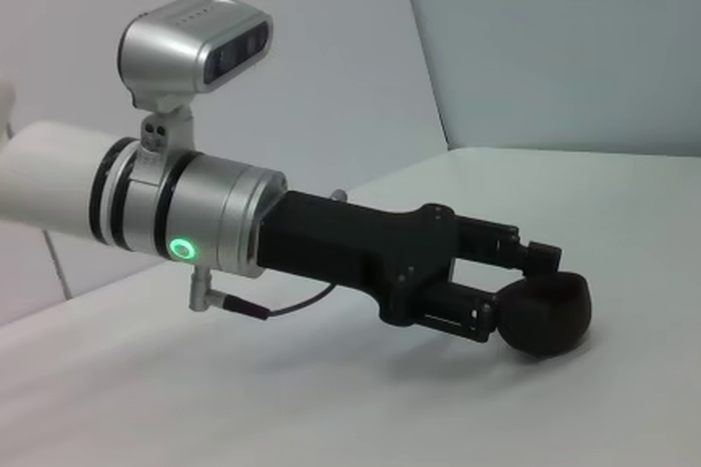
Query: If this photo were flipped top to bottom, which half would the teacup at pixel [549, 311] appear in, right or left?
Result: Right
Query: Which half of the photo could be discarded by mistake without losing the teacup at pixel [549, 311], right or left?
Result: Left
